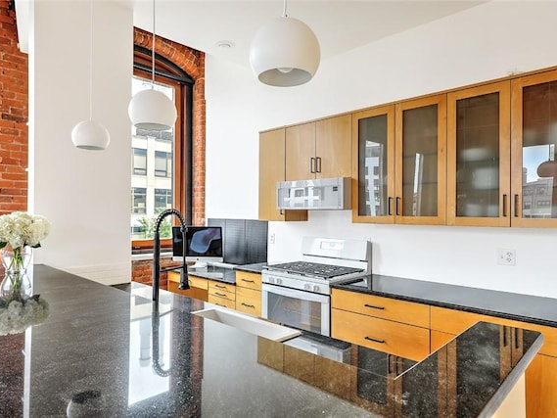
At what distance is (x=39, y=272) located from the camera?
94.9 inches

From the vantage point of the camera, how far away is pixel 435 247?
9.93 feet

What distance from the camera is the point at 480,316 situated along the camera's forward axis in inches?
86.7

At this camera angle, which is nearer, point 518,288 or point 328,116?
point 518,288

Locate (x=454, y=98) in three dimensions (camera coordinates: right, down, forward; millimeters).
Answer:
(1183, -743, 2663)

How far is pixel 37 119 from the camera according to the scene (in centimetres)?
259

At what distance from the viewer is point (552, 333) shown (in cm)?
195

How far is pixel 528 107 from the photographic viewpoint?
2345mm

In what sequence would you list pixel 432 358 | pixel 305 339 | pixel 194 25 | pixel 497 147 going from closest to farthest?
pixel 432 358, pixel 305 339, pixel 497 147, pixel 194 25

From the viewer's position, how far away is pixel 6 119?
3489 mm

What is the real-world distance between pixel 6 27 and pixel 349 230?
355 cm

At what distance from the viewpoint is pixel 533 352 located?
1170 mm

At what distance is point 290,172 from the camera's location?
144 inches

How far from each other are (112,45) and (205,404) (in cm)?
287

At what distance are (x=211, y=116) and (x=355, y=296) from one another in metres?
3.00

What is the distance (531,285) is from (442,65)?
1695 mm

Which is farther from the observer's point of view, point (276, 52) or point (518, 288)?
point (518, 288)

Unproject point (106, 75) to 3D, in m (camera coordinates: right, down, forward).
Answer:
(-1.26, -0.98, 2.88)

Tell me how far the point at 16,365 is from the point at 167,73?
14.3ft

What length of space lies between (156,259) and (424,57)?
2575mm

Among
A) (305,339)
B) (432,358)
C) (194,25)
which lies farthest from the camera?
(194,25)

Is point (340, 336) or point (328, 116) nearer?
point (340, 336)

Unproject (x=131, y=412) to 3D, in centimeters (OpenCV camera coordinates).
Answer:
(-29, 41, 78)
